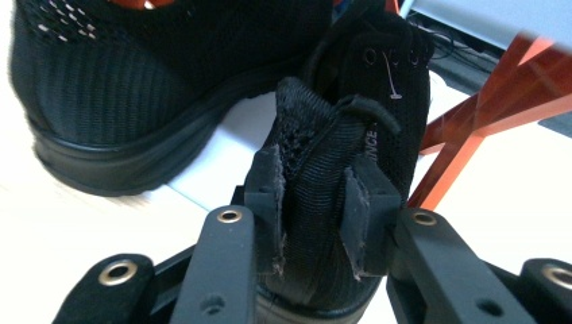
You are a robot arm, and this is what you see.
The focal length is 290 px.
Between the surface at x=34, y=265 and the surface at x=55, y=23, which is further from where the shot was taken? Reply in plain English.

Comparing the surface at x=34, y=265 and the surface at x=55, y=23, the more distant object is the surface at x=34, y=265.

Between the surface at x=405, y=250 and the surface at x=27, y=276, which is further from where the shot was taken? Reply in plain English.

Comparing the surface at x=405, y=250 and the surface at x=27, y=276, the more distant object is the surface at x=27, y=276.

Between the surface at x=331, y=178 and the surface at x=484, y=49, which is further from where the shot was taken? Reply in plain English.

Comparing the surface at x=331, y=178 and the surface at x=484, y=49, the more distant object is the surface at x=484, y=49.

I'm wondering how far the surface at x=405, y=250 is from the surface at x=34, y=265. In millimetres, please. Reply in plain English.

The surface at x=405, y=250 lies at a distance from the surface at x=34, y=265 of about 189 mm.

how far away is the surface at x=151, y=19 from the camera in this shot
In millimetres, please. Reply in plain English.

The surface at x=151, y=19 sits 130 mm from the camera.

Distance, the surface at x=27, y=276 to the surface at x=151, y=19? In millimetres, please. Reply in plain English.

The distance from the surface at x=27, y=276 to the surface at x=151, y=19 is 147 mm.

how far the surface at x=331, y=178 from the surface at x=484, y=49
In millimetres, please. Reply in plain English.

The surface at x=484, y=49 lies at a distance from the surface at x=331, y=178 of about 1992 mm.

